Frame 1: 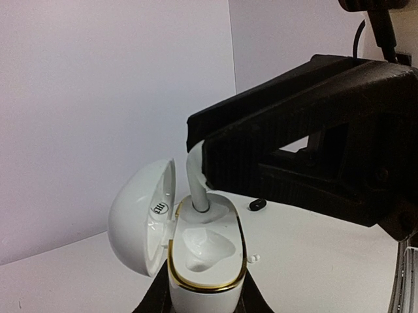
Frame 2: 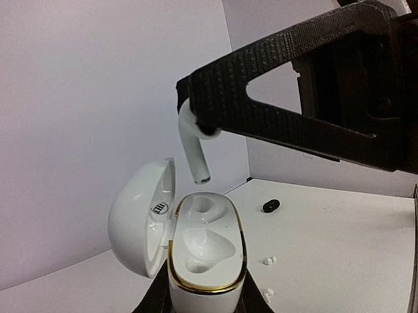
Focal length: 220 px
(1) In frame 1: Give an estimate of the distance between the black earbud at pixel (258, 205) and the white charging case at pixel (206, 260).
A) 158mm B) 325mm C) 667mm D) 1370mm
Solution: C)
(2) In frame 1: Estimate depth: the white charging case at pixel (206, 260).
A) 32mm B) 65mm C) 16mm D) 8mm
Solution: B)
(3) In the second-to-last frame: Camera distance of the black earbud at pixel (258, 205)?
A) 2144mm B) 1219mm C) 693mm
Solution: C)
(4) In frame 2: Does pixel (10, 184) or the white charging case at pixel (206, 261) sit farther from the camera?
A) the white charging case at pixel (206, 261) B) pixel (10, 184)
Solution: B)
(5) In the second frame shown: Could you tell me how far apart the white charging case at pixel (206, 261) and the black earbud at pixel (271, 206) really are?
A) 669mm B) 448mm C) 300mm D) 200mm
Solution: A)
